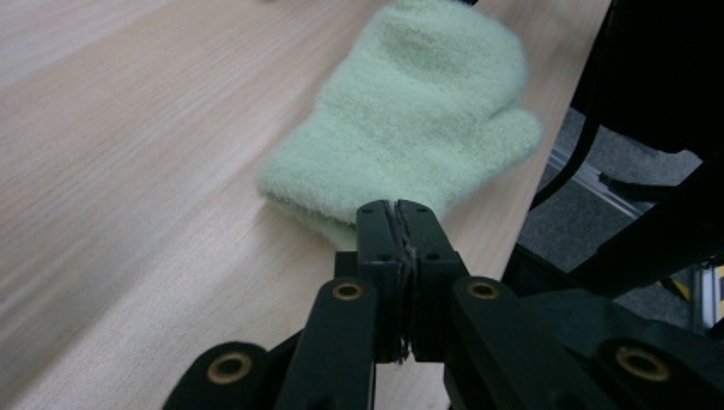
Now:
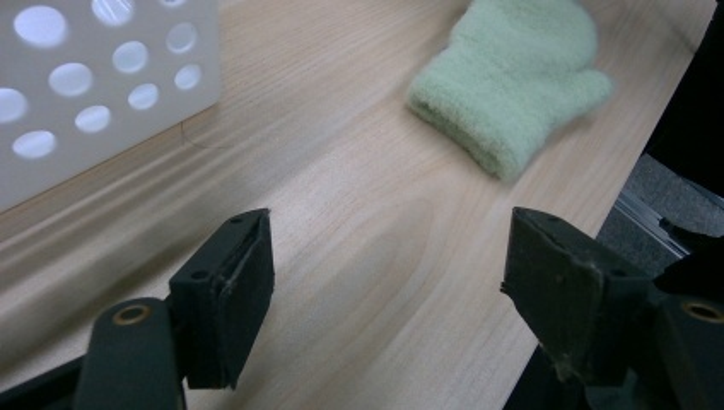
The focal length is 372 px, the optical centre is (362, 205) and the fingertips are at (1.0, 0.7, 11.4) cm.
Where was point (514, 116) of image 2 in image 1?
[393, 197]
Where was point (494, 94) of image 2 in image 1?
[365, 170]
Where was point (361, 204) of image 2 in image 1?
[193, 337]
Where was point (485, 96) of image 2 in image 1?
[353, 173]
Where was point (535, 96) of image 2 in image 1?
[423, 166]
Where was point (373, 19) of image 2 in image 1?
[214, 69]
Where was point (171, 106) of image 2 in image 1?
out of view
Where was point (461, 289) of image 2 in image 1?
out of view
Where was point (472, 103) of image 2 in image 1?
[331, 180]
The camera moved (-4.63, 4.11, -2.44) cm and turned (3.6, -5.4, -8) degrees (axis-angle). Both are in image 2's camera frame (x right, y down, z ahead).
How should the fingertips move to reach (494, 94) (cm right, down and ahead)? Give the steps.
In image 1: (365, 170)
Lens distortion: small
Without the rotation = (365, 170) rotated by (-3.6, 5.4, 8) degrees = (403, 196)
Parallax in y = 196 - 94 = 102 px
Pixels from centre = 196 - 205 = -9 px
Depth = (focal length * move down - pixels from centre * move ahead) / parallax = (372 * 4.11 - (-9) * (-2.44)) / 102 = (1528.92 - 21.96) / 102 = 1506.96 / 102 = 14.8 cm
Right of the camera = (x - centre x) * depth / focal length = (494 - 362) * 14.8 / 372 = 5.3 cm
Down from the camera = (y - centre y) * depth / focal length = (94 - 205) * 14.8 / 372 = -4.4 cm
Offset = (right, down, depth) - fingertips = (5.3, -4.4, 14.8) - (1.0, 0.7, 11.4) = (4.3, -5.1, 3.4) cm
Would the fingertips close on that exact spot? no
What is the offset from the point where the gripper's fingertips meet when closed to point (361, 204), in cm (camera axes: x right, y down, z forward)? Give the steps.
In image 1: (193, 337)
Lens distortion: small
Without the rotation = (193, 337) rotated by (-3.6, 5.4, 8) degrees = (213, 336)
Parallax in x = 213 - 361 = -148 px
Pixels from centre = 213 - 362 = -149 px
Depth = (focal length * move right - pixels from centre * move ahead) / parallax = (372 * (-4.63) - (-149) * (-2.44)) / (-148) = (-1722.36 - 363.56) / (-148) = -2085.92 / (-148) = 14.1 cm
Right of the camera = (x - centre x) * depth / focal length = (361 - 362) * 14.1 / 372 = 0.0 cm
Down from the camera = (y - centre y) * depth / focal length = (204 - 205) * 14.1 / 372 = 0.0 cm
Offset = (right, down, depth) - fingertips = (0.0, 0.0, 14.1) - (1.0, 0.7, 11.4) = (-1.0, -0.7, 2.7) cm
Would the fingertips close on that exact spot? no
